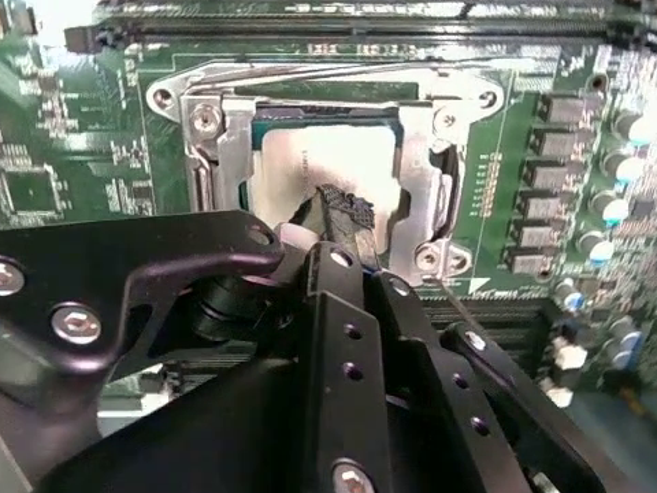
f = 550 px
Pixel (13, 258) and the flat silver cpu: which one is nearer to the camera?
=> Pixel (13, 258).
